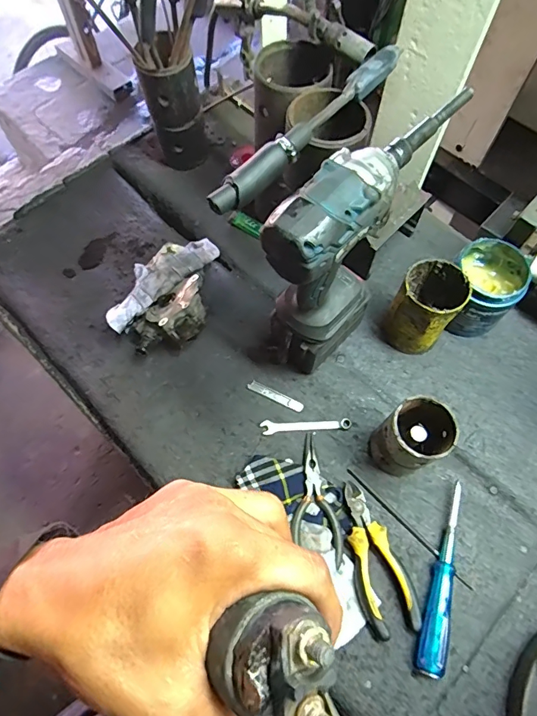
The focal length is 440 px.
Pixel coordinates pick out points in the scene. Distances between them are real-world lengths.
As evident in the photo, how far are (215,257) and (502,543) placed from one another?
52.2 centimetres

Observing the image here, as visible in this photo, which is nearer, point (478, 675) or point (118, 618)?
point (118, 618)

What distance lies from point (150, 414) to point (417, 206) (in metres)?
0.453

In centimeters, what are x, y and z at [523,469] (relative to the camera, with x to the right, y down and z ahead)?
(30.9, 13.6, 53.4)

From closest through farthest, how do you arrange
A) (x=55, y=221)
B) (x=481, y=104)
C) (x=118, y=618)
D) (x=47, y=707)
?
(x=118, y=618) → (x=47, y=707) → (x=55, y=221) → (x=481, y=104)

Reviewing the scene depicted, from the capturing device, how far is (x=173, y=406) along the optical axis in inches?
22.87

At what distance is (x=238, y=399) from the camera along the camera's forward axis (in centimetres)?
57.8

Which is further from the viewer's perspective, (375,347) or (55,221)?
(55,221)

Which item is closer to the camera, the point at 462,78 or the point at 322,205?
the point at 322,205

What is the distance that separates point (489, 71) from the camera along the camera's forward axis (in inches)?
35.22

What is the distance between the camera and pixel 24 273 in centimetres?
66.6

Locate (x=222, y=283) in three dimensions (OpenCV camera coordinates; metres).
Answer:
(-0.068, -0.111, 0.656)

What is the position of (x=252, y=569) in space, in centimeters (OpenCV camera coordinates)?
(-0.7, 8.7, 18.2)

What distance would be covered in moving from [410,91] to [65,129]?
2.220 m

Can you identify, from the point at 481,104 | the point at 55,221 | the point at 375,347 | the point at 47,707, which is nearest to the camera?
the point at 47,707

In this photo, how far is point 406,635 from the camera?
18.19 inches

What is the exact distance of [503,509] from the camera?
0.522 meters

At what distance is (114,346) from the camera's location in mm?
620

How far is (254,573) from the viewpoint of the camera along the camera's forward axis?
182 millimetres

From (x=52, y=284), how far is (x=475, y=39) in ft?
2.288

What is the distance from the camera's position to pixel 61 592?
0.181 metres

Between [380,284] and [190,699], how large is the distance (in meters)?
0.569

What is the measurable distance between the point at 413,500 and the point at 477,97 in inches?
35.24
